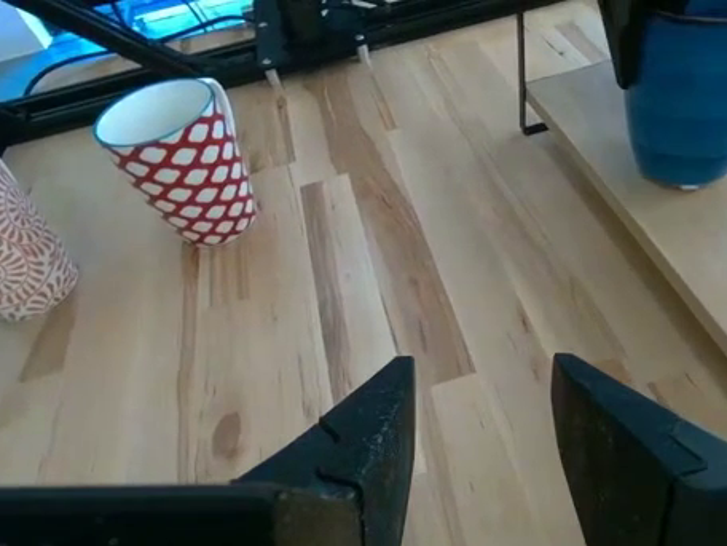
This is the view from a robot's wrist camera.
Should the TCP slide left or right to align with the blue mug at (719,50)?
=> right
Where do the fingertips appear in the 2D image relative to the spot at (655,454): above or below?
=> above
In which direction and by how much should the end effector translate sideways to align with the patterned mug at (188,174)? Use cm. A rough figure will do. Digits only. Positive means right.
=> -18
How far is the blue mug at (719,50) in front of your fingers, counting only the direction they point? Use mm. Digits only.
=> 176
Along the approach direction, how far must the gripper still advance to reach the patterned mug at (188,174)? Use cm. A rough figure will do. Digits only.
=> 27
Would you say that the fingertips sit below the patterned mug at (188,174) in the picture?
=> yes
